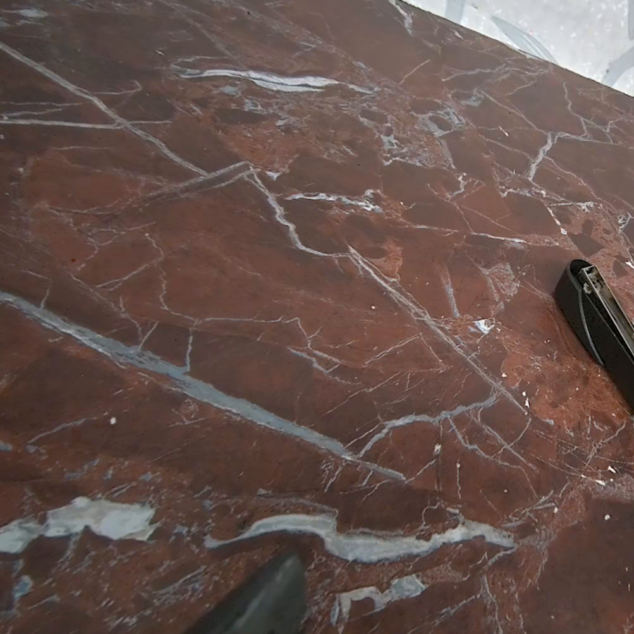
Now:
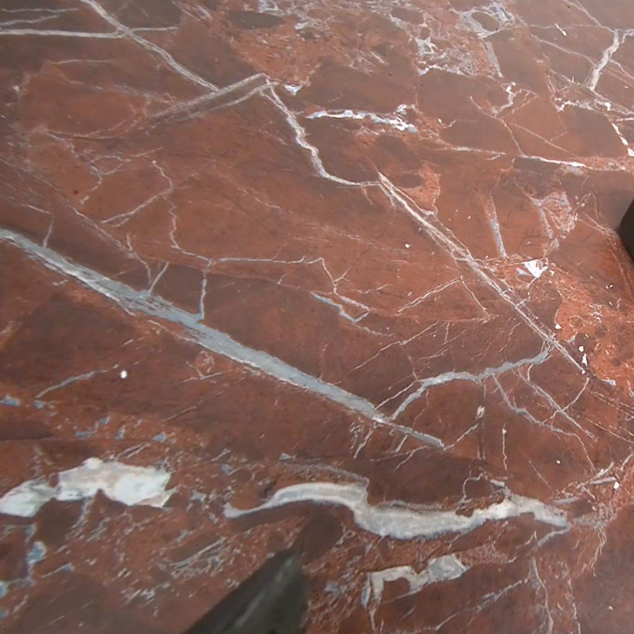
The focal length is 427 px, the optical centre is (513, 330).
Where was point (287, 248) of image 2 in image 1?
[267, 309]
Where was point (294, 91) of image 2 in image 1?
[275, 176]
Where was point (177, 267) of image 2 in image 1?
[165, 325]
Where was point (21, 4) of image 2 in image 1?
[28, 98]
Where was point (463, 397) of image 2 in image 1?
[422, 437]
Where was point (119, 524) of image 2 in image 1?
[104, 557]
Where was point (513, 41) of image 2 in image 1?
[464, 139]
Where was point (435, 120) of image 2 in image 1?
[398, 202]
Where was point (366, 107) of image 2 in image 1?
[337, 191]
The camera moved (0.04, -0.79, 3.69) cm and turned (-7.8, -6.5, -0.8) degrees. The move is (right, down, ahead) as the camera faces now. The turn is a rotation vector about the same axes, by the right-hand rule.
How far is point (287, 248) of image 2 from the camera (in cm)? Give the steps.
Match in image 1: (267, 309)
Lens distortion: small
Without the rotation = (267, 309) rotated by (7.8, 6.5, 0.8) degrees = (325, 250)
Disparity in x = 325 − 287 = 38 px
Pixels from centre = 325 − 513 = -188 px
Depth = (focal length × move right − pixels from centre × move ahead) / disparity = (427 × 0.04 − (-188) × 3.69) / 38 = (17.08 − (-693.72)) / 38 = 710.8 / 38 = 18.7 cm
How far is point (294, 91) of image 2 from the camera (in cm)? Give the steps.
Match in image 1: (275, 176)
Lens distortion: small, but non-square pixels can throw off triangulation
Depth ≈ 22.6 cm
